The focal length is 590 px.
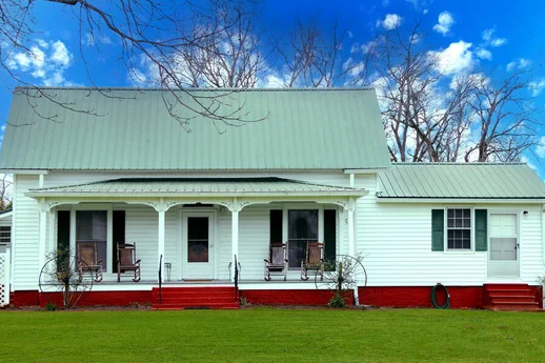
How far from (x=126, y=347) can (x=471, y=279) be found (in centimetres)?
1086

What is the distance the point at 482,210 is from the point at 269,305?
6.70 meters

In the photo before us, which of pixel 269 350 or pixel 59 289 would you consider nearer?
pixel 269 350

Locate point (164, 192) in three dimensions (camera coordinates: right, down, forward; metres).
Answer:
(-2.71, 0.26, 14.79)

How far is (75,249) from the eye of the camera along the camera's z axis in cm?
1602

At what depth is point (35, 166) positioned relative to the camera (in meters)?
16.1

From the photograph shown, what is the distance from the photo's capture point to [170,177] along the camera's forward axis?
55.4 feet

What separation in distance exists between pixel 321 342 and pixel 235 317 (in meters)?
3.16

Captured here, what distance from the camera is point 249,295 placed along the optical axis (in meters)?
15.7

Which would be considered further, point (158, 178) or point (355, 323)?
point (158, 178)

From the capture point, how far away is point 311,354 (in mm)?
8865

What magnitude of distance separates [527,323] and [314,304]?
17.9 ft

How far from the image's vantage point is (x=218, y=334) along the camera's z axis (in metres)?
10.3

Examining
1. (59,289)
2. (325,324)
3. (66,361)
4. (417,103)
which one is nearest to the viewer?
(66,361)

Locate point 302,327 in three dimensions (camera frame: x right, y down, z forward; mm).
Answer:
(566, 2756, 11054)

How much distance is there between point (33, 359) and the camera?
849cm

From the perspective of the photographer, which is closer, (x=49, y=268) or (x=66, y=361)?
(x=66, y=361)

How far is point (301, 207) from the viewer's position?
16.7m

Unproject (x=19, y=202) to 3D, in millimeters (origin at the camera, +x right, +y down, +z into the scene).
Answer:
(-6903, 574, 16071)

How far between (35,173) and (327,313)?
28.9ft

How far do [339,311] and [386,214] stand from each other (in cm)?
393

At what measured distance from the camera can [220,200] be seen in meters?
15.2

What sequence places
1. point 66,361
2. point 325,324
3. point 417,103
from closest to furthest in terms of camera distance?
point 66,361
point 325,324
point 417,103
